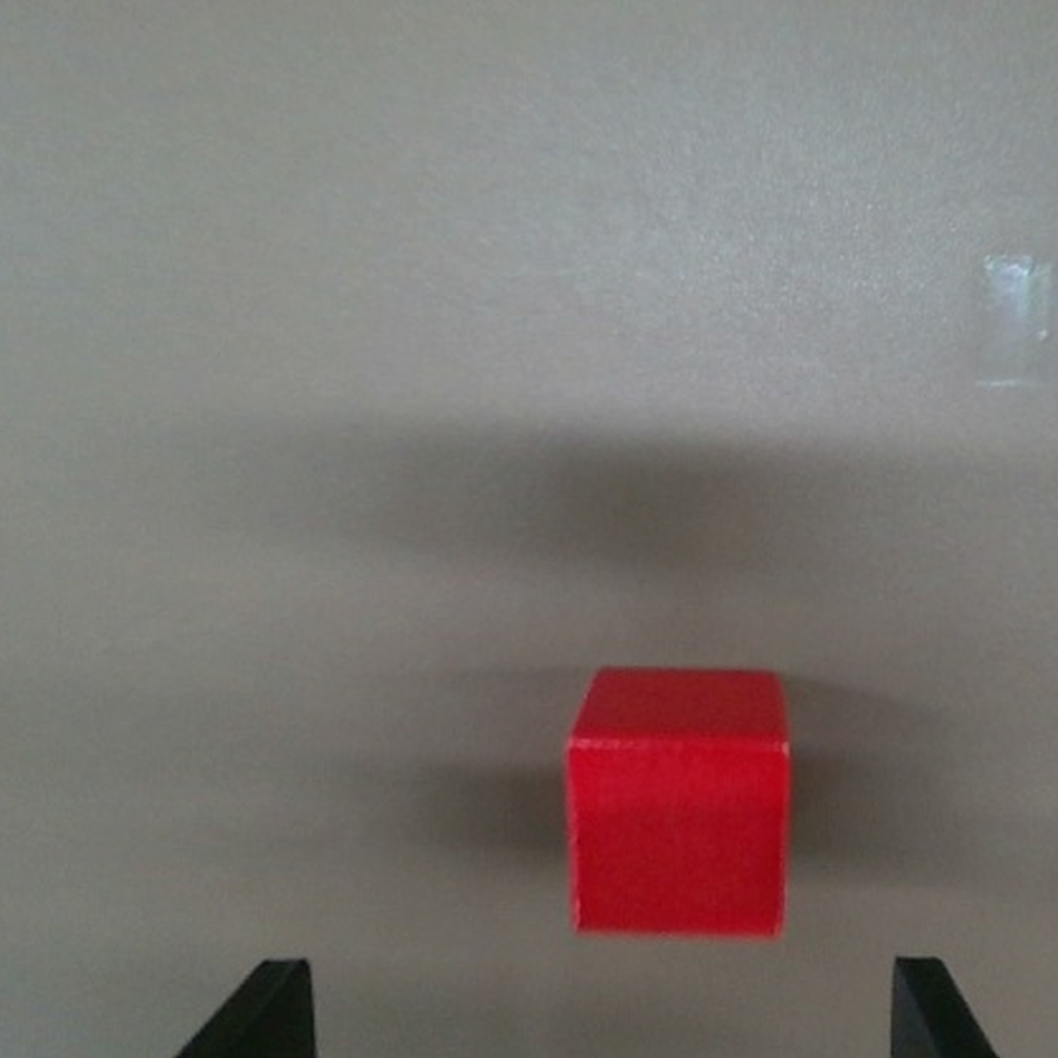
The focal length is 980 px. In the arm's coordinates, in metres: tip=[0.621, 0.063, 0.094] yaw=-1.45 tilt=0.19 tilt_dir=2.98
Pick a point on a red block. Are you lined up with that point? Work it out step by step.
Red block: pixel (677, 753)
Spot straight below the gripper: (633, 819)
Error right in the image ≈ 0.010 m
Error up in the image ≈ 0.017 m
Image right, in the arm's axes = (cos(yaw), sin(yaw)) = (cos(-1.45), sin(-1.45)) = (0.121, -0.993)
Image up, in the arm's axes = (-sin(yaw), cos(yaw)) = (0.993, 0.121)
Move = error right × image right + error up × image up = 0.010 × (0.121, -0.993) + 0.017 × (0.993, 0.121) = (0.018, -0.008) m
Goal = tip + move = (0.621, 0.063) + (0.018, -0.008) = (0.639, 0.055) m
Length of the move = √(0.018² + (-0.008)²) = 0.01970 m
Lined up (within 0.02 m)? 0.01970 < 0.02, so yes
